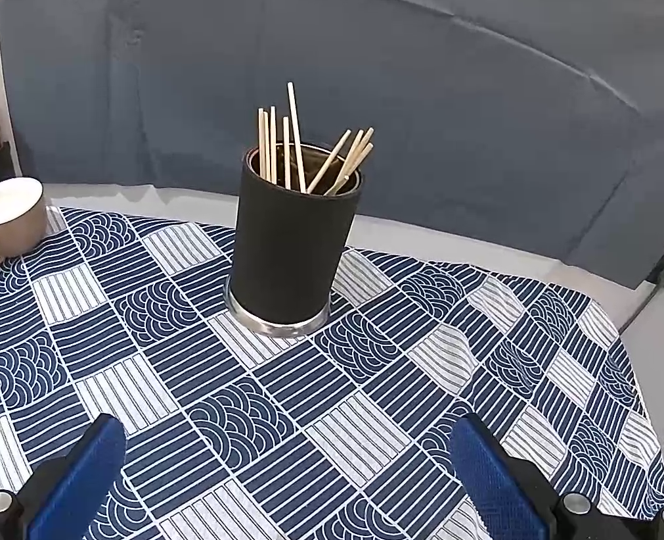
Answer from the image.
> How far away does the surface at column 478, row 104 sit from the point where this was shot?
approx. 46.5 cm
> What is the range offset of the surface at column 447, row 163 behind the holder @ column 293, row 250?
approx. 18.4 cm
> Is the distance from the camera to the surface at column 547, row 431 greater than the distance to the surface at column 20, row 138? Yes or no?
no
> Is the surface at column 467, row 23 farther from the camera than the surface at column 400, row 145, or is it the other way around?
the surface at column 400, row 145
